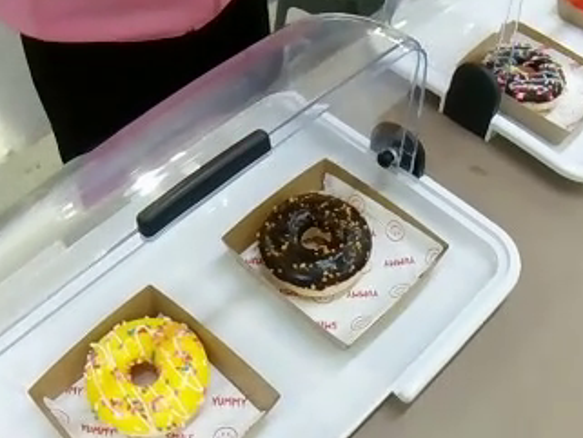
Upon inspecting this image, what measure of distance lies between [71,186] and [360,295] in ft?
0.843

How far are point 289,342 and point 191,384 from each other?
3.65 inches

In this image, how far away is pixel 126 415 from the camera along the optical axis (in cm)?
44.3

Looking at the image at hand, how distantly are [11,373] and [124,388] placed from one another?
0.114 meters

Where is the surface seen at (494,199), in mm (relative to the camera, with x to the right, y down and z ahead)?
(195, -21, 610)

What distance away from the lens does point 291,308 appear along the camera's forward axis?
1.746 feet

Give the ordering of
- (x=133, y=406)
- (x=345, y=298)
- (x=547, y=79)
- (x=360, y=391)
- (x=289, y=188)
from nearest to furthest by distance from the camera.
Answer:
(x=133, y=406)
(x=360, y=391)
(x=345, y=298)
(x=289, y=188)
(x=547, y=79)

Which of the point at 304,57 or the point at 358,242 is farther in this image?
the point at 358,242

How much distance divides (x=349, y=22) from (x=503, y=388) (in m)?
0.307

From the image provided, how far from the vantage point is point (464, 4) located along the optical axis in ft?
2.089

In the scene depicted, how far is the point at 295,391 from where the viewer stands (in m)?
0.488

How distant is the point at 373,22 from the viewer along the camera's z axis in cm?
47.5

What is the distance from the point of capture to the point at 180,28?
766 mm

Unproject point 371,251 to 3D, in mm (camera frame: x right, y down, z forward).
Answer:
(69, 28, 562)

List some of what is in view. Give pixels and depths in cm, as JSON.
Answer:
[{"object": "yellow donut", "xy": [144, 375], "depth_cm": 48.5}, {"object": "paper liner", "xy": [95, 426], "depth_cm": 46.6}]

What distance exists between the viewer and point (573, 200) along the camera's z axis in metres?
0.611

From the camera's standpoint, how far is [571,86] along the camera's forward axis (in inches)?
26.83

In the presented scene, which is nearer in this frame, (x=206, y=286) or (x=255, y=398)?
(x=255, y=398)
